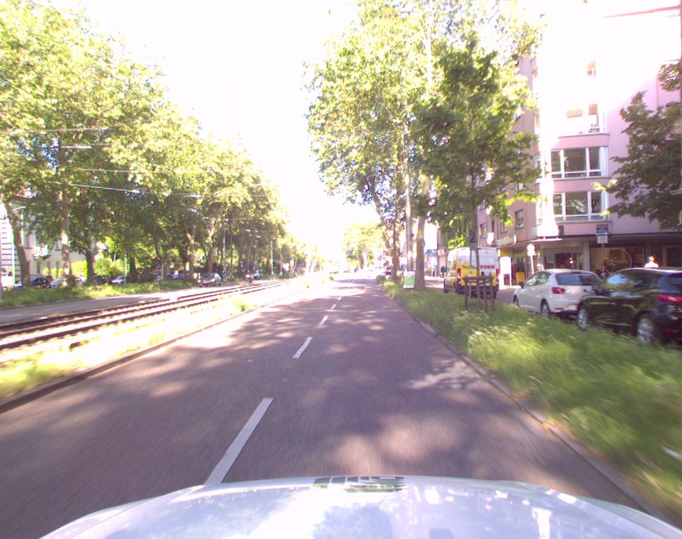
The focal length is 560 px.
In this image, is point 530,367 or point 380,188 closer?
point 530,367

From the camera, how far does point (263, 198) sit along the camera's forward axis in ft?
236

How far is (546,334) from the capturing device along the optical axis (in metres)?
9.12

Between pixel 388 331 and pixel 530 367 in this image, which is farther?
pixel 388 331

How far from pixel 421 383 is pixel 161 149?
113ft

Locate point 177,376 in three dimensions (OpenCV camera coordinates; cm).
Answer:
(-233, 150, 799)

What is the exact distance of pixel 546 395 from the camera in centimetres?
575

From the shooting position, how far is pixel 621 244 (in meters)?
35.5

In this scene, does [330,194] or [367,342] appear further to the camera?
[330,194]

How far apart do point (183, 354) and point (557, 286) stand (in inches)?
374

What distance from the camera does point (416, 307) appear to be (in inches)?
668

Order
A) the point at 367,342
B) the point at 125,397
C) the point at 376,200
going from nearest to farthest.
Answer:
1. the point at 125,397
2. the point at 367,342
3. the point at 376,200

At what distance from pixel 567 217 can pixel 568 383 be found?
108 ft

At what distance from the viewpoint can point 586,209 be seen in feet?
121

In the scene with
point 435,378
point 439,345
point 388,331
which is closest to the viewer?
point 435,378

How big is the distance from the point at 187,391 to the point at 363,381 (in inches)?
88.5

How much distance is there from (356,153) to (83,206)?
90.5ft

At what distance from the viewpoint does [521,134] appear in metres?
13.9

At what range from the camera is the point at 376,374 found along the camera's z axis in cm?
792

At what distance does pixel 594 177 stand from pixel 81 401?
3539cm

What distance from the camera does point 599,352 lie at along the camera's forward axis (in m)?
7.36

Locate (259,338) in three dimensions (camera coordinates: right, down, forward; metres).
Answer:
(-1.79, 1.50, 12.46)

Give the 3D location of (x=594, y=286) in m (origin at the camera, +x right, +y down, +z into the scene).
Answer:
(5.36, 0.36, 11.63)
